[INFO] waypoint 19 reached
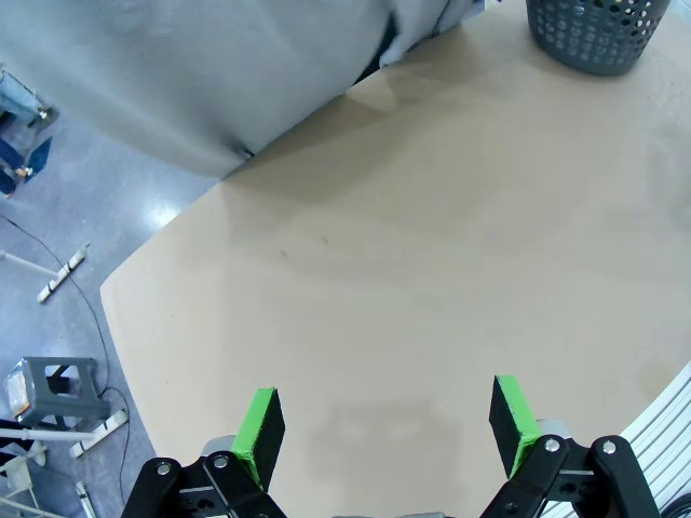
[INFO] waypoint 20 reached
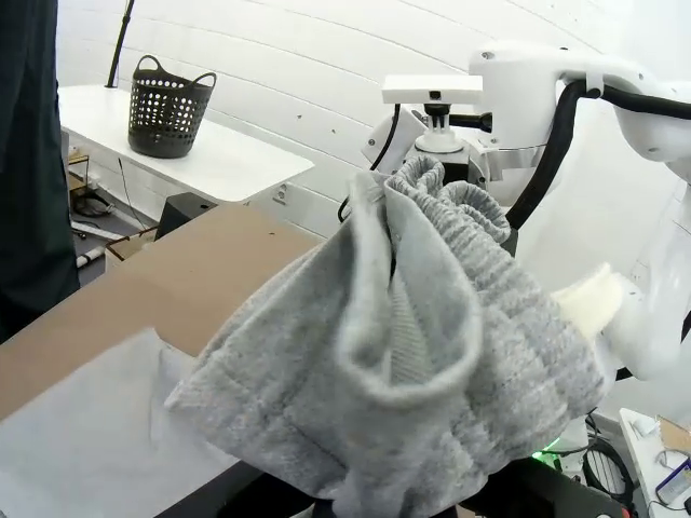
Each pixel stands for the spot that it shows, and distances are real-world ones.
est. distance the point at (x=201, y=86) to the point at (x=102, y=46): 145.5 centimetres
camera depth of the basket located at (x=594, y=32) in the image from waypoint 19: 36.3 centimetres
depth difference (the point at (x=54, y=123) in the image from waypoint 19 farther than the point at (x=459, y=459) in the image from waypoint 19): 195.6 centimetres
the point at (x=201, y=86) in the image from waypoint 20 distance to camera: 86.3 centimetres
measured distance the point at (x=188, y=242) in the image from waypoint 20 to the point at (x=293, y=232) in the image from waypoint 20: 23.5 centimetres
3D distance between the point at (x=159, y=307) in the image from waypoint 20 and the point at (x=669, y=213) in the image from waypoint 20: 204.9 centimetres
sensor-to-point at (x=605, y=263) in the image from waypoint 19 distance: 37.8 centimetres
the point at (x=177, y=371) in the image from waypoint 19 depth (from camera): 48.0 centimetres
